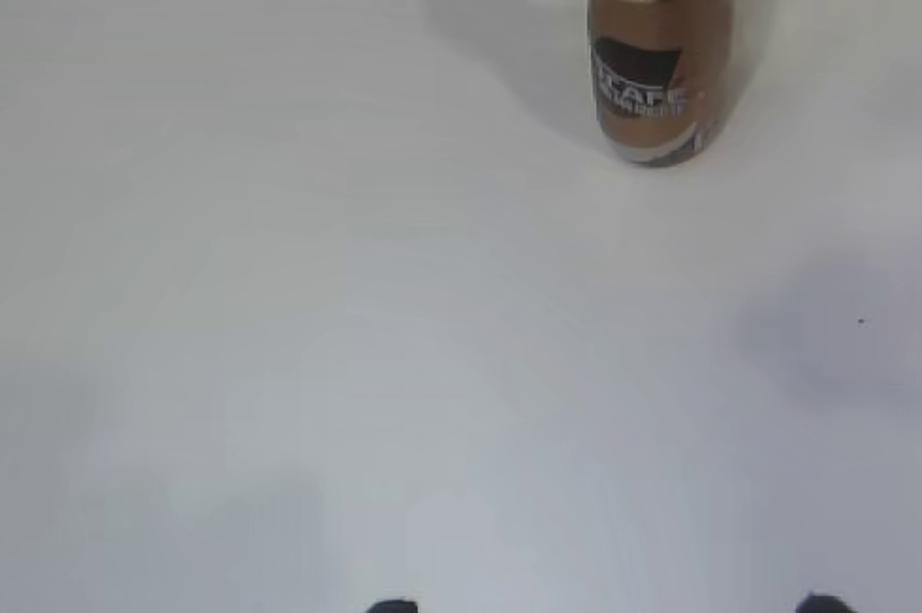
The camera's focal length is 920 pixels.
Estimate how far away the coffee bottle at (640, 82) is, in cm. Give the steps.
Real size ≈ 5.2 cm
Edges: (595, 82), (723, 82)
Size in pixels = 723 - 595 = 128 px
Depth = focal length × real size / size in pixels = 920 × 5.2 / 128 = 37.4 cm
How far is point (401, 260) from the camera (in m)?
0.425
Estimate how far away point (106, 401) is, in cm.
42.0
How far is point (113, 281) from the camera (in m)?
0.433
